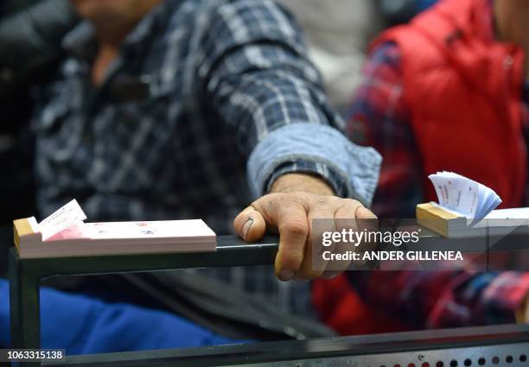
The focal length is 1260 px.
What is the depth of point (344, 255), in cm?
113.9
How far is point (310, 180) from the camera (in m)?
1.333
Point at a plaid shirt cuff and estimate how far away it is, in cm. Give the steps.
Pixel: (315, 160)
Edge pixels: (252, 153), (379, 168)
Span in pixels = sqrt((379 - 252)^2 + (168 - 153)^2) = 128 px
True span: about 14.2 cm
Depth = focal length * true span / span in pixels = 1260 * 14.2 / 128 = 139.8 cm
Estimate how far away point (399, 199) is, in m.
1.880
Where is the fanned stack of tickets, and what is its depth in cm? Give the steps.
Pixel: (108, 236)
Edge pixels: (15, 234), (215, 237)
Span in pixels = sqrt((215 - 15)^2 + (237 - 234)^2) = 200 px
True span: about 17.2 cm
Depth = focal length * true span / span in pixels = 1260 * 17.2 / 200 = 108.4 cm
